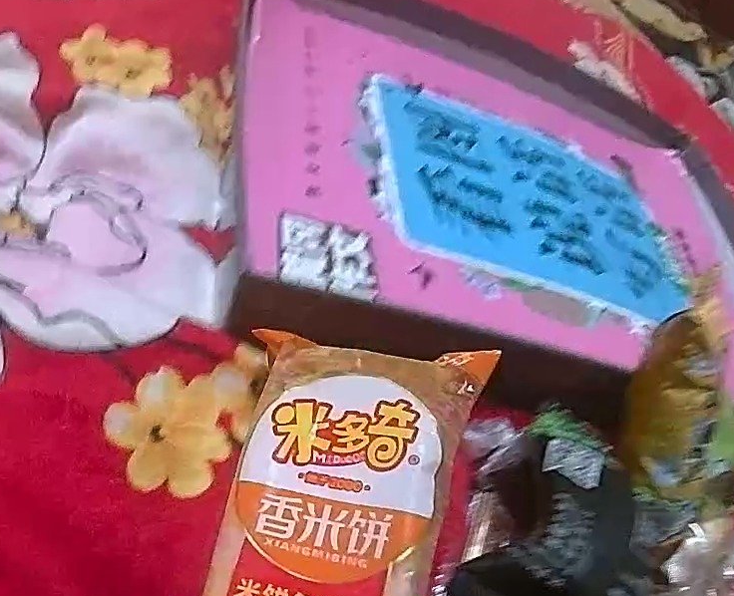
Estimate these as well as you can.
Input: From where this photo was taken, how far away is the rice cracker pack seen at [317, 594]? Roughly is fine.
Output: about 9 cm
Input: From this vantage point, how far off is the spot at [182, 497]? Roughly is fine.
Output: about 12 cm
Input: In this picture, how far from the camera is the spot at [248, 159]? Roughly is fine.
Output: about 21 cm
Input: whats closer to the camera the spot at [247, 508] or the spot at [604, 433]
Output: the spot at [247, 508]
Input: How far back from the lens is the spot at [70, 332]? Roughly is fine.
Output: about 13 cm
